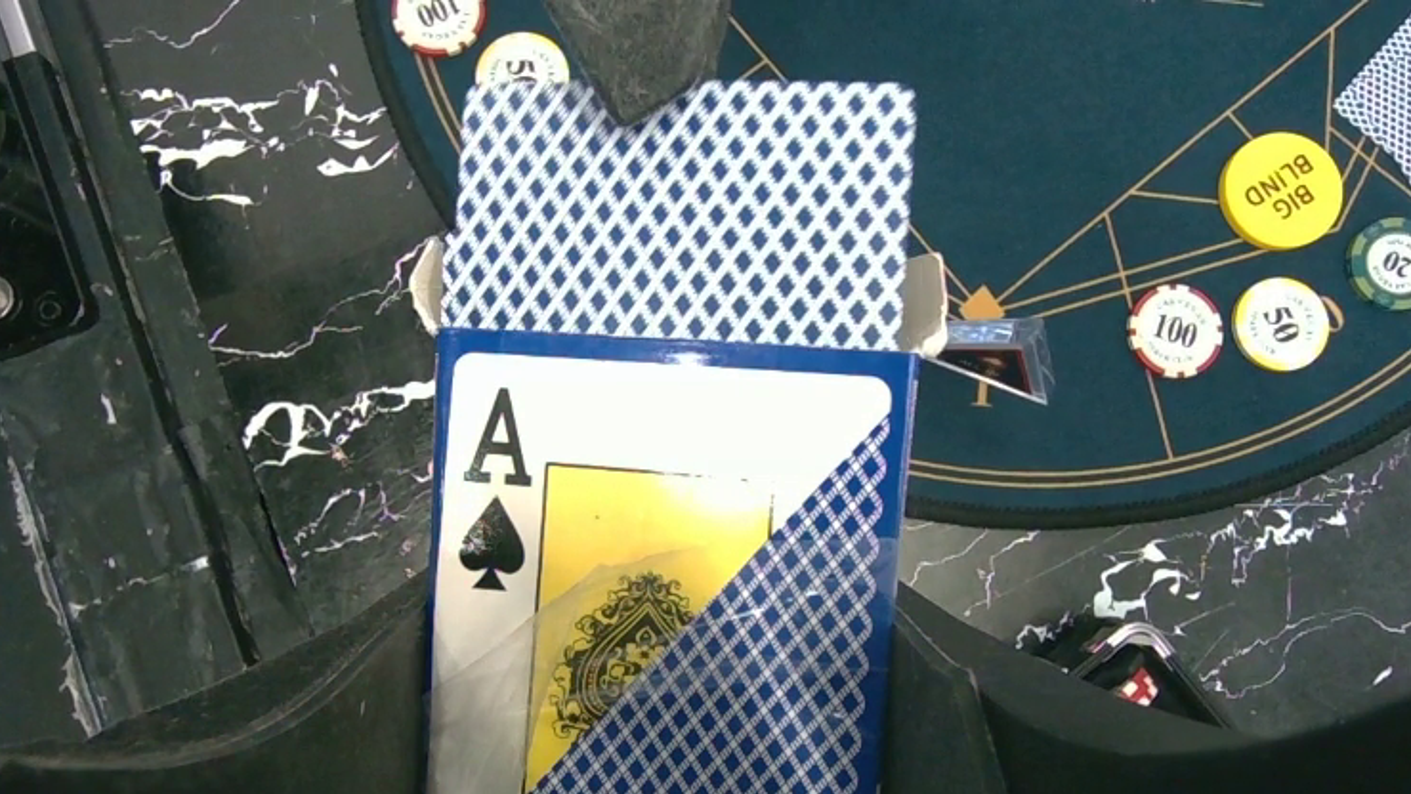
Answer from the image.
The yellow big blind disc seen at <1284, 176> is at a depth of 35.3 cm.
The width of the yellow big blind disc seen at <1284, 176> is 5.2 cm.
